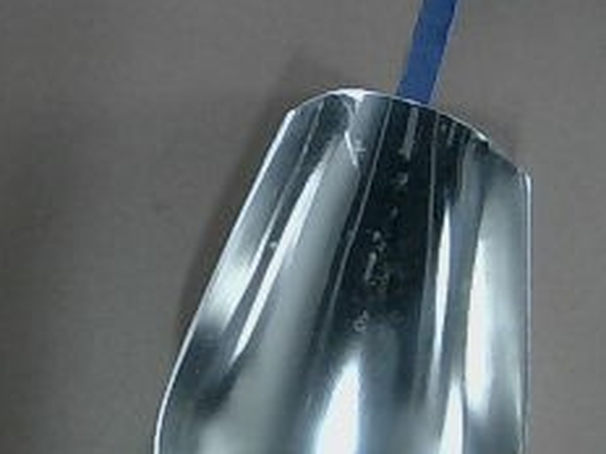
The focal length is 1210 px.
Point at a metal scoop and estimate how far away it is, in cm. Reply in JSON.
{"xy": [353, 371], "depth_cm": 32.7}
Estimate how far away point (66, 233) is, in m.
0.354
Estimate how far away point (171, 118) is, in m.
0.351
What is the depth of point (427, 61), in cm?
34.9
